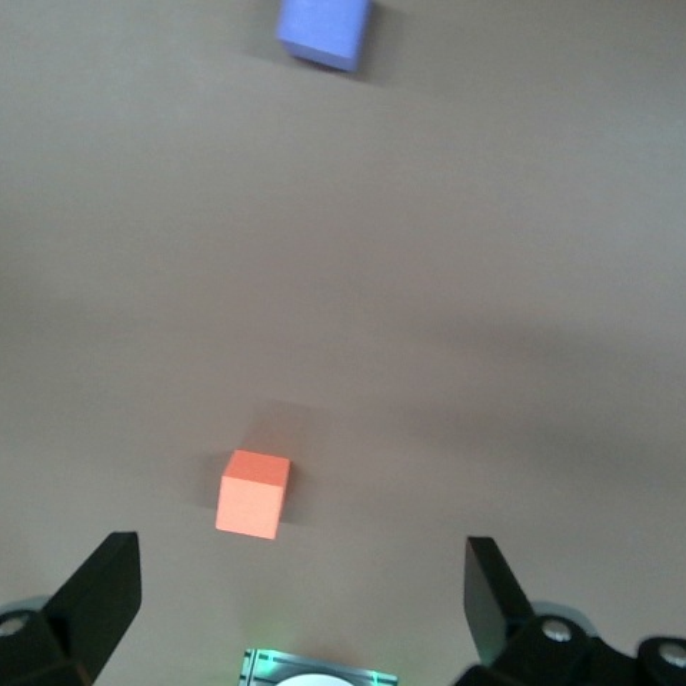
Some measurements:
Query: If the gripper were to line up with the orange block near (252, 486), would it shift left or right?
Result: left
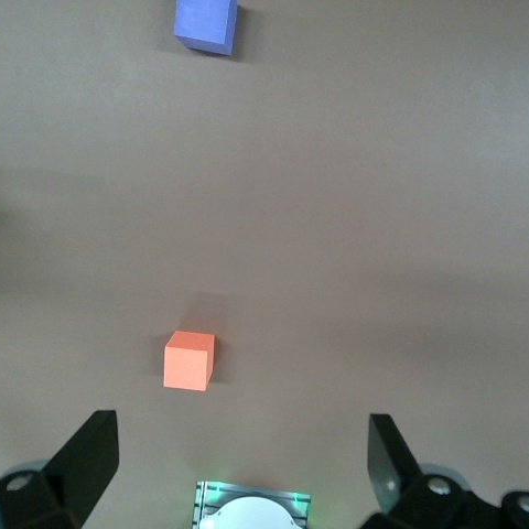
Query: If the gripper were to line up with the orange block, would it shift left or right?
Result: left
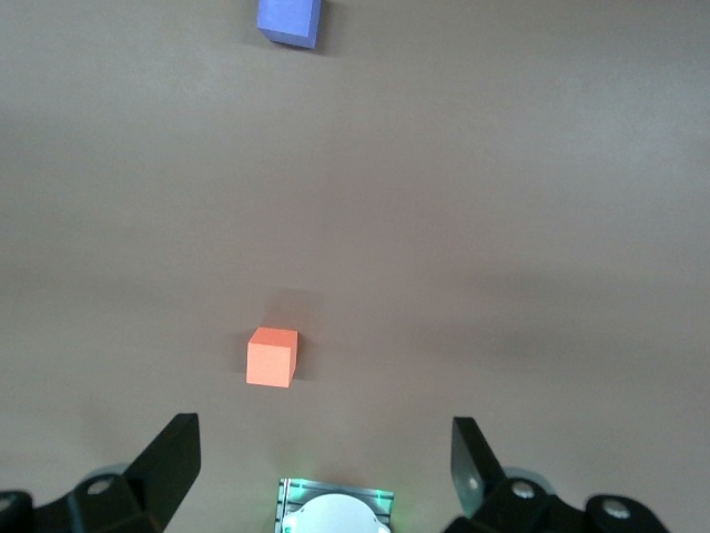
Query: If the gripper were to line up with the orange block, would it shift left or right?
Result: left
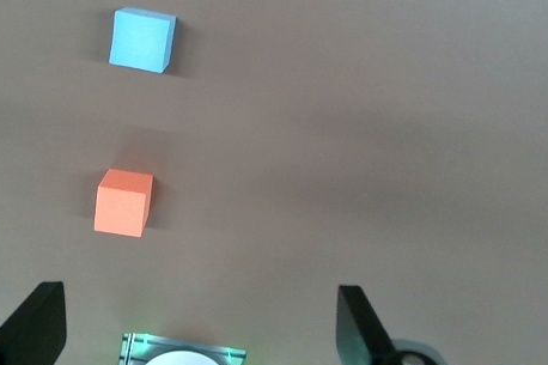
Query: If the gripper were to line up with the orange block near (122, 201), would it shift left or right?
Result: left
